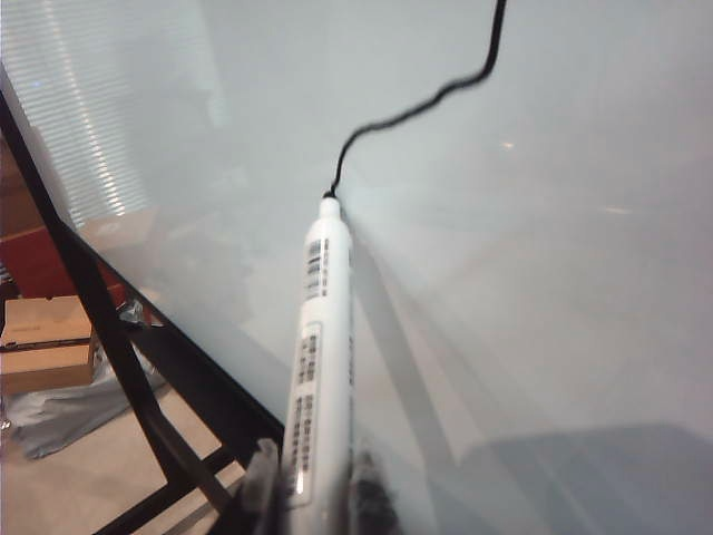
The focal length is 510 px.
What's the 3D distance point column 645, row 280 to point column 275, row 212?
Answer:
6.4 in.
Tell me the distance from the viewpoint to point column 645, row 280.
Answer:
4.4 in.
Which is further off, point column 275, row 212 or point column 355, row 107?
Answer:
Point column 275, row 212.
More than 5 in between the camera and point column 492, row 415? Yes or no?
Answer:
Yes.
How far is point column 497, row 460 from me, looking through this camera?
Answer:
7.3 in.
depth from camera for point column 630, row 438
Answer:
5.3 in.
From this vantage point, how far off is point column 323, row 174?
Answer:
7.5 in.
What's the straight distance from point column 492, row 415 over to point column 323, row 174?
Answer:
4.2 in.
